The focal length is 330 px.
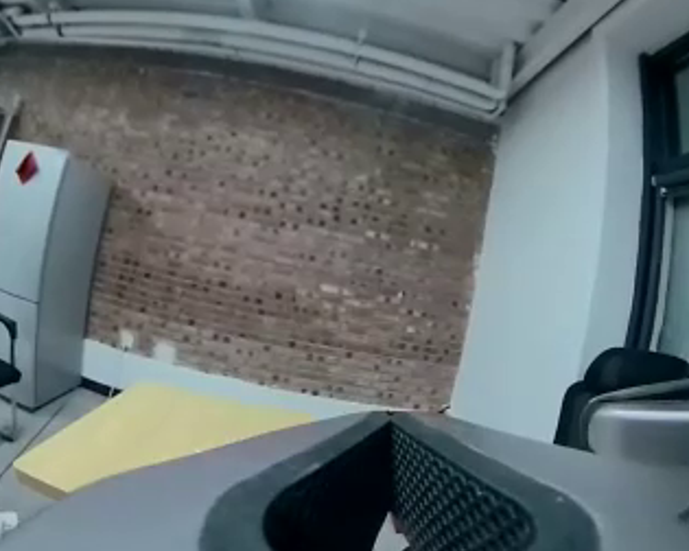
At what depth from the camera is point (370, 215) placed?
2.116 meters

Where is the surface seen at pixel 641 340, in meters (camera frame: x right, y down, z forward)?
(1.181, 0.285, 1.017)

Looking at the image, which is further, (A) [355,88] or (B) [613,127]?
(A) [355,88]

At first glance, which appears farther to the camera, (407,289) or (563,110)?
(407,289)

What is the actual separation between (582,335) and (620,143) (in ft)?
2.781

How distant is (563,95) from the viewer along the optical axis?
138.6 centimetres

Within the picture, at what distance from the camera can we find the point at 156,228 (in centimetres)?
202.1

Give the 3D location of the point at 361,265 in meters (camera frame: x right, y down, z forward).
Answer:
(0.111, -0.063, 2.122)

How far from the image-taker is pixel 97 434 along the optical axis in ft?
2.113

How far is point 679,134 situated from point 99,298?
3.469 metres

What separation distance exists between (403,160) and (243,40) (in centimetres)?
129.3

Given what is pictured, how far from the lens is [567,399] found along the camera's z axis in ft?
3.005

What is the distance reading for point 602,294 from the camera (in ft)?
3.516

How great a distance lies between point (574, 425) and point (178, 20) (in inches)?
108.38

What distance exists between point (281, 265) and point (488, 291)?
1.329m

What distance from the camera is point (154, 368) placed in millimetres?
2039

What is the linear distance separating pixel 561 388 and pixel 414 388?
113.2 centimetres

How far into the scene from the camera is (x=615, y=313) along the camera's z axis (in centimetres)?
107.6

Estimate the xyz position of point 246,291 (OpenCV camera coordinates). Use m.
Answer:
(-0.624, 0.107, 2.075)

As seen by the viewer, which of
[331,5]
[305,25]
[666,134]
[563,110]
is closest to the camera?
[666,134]

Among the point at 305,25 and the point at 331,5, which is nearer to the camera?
the point at 331,5

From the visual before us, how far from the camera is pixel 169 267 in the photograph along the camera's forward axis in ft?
6.679

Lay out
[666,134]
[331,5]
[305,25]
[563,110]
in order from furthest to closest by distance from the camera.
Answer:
[305,25] → [331,5] → [563,110] → [666,134]
